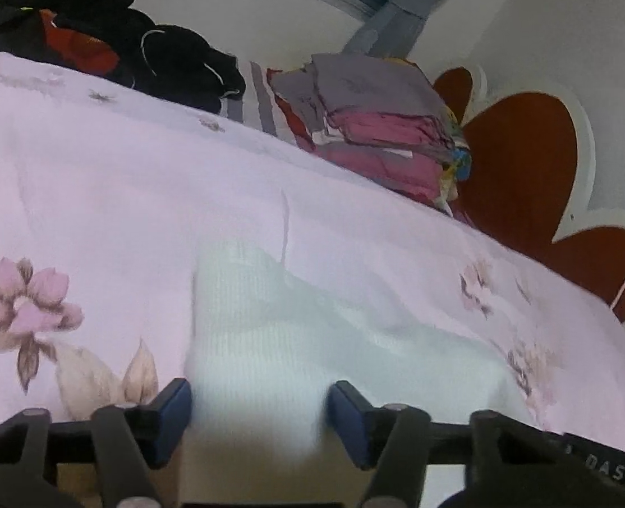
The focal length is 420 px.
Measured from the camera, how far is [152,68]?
3.075 ft

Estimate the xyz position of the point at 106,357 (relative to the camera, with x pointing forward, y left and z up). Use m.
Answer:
(0.160, 0.088, -0.044)

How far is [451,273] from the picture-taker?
0.416 m

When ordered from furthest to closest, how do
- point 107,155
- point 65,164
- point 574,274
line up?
point 574,274 > point 107,155 > point 65,164

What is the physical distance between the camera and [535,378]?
372mm

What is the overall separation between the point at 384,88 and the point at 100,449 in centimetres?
148.4

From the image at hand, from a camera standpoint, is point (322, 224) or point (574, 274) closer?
point (322, 224)

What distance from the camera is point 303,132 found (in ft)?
4.175

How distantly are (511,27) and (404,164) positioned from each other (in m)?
1.053

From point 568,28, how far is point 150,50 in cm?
155.1

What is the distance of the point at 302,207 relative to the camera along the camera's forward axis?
0.335m

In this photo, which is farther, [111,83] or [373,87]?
[373,87]

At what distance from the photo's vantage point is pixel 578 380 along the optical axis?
1.433ft

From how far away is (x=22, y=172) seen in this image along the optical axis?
7.90 inches

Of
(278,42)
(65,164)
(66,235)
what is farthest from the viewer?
(278,42)

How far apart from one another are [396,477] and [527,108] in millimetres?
1578

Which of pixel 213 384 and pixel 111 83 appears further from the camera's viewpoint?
pixel 111 83

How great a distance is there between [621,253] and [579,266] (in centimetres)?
14.5

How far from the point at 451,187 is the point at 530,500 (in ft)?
4.840

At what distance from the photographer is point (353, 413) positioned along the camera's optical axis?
0.121 metres

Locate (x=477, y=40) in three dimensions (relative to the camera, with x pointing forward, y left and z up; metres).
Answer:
(1.754, -0.833, 1.056)

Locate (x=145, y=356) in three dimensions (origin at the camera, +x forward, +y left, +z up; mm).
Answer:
(171, 74, -45)

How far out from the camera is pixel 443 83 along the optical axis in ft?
5.798
